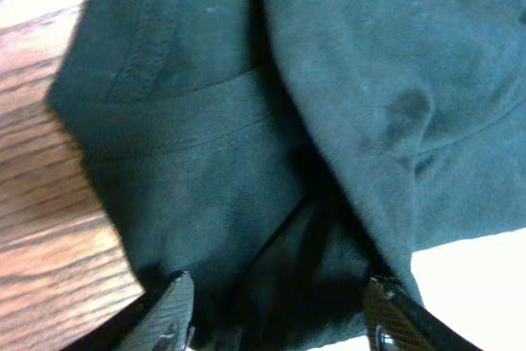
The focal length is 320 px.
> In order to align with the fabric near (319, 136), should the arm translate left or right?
right
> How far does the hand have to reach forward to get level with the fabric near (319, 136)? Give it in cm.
5.2 cm
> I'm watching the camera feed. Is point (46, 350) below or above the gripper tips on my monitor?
below
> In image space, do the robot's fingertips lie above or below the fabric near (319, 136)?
below
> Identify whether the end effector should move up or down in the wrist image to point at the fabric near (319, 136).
up
